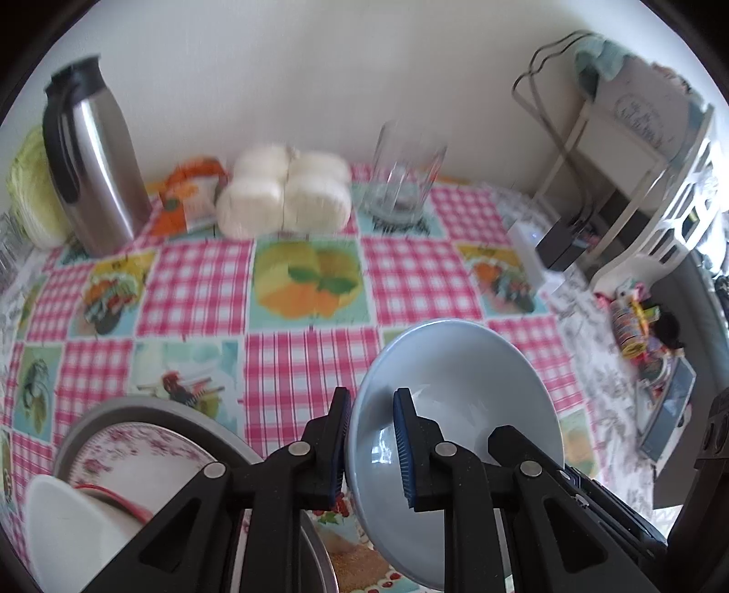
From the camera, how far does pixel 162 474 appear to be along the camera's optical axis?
5.24 inches

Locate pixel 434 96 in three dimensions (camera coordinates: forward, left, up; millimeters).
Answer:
(342, -108, 372)

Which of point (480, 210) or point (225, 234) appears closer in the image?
point (225, 234)

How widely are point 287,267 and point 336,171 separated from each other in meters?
0.120

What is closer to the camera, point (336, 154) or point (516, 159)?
point (336, 154)

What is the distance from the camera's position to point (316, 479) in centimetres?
6.9

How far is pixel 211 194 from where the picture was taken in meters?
0.277

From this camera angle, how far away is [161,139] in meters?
0.291

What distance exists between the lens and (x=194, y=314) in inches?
9.10

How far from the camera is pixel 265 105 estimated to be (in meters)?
0.313

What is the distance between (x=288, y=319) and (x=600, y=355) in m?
0.421

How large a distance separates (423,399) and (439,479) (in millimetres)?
67

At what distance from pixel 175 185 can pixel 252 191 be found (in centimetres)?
14.7

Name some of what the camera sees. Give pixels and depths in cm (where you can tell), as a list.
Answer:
- glass mug [403,178]
- flowered plate [136,461]
- black adapter [542,246]: 32.2 cm
- steel thermos [90,169]
- pale blue bowl [459,387]: 13.8 cm
- grey tray [151,408]: 13.5 cm

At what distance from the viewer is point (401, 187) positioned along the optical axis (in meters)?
0.260

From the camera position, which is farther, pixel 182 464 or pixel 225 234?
pixel 225 234

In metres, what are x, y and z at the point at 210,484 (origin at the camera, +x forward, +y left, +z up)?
(0.060, 0.045, -0.046)

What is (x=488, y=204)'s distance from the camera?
0.412 meters
